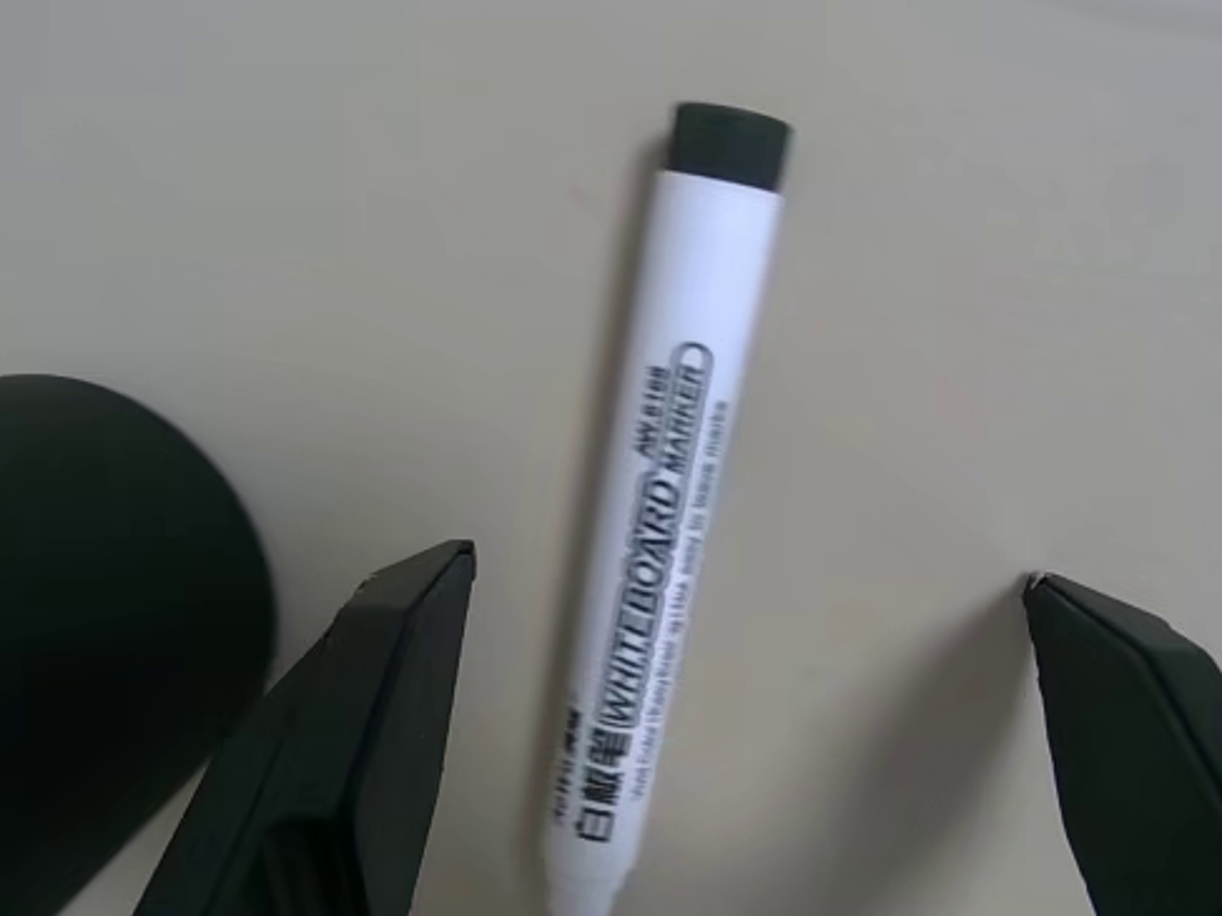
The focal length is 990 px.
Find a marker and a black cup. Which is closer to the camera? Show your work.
Marker: at (651, 538), depth ≈ 12.2 cm
Black cup: at (16, 636), depth ≈ 9.8 cm
Depths: 9.8 < 12.2
Answer: black cup
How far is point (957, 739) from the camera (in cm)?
13.6
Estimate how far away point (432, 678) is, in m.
0.11
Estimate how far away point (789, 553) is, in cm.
13.1
